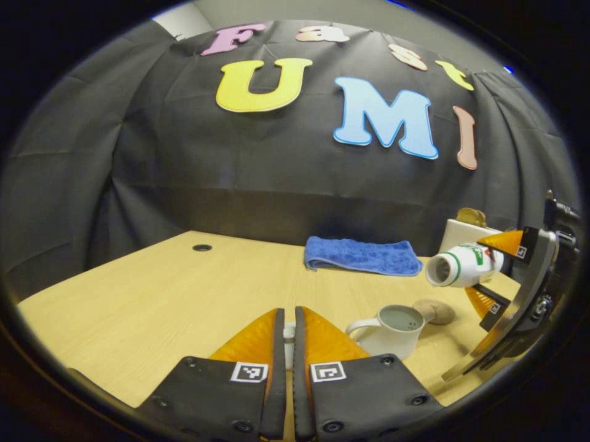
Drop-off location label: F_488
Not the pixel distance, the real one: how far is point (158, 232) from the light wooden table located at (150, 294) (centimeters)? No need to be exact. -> approximately 54 cm
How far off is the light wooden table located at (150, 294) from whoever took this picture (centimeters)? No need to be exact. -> approximately 25 cm
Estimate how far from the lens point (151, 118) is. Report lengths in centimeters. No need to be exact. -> approximately 54 cm
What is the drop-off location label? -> F_488
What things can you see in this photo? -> Gripper jaws, a mug, a blue towel, a white container, a second gripper, colourful letters, a table
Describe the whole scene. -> A gripper with orange and black jaws points over a light wooden table, where a mug and a folded blue towel rest. Another gripper on the right holds a white container. Behind the table is a dark cloth backdrop with colourful letters on it.
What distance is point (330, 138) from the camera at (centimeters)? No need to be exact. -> approximately 59 cm
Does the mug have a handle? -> Yes, the mug has a handle on its side.
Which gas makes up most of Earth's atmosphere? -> Nitrogen
